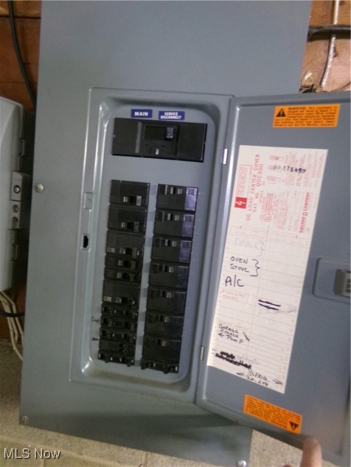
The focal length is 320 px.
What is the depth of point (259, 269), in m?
0.428
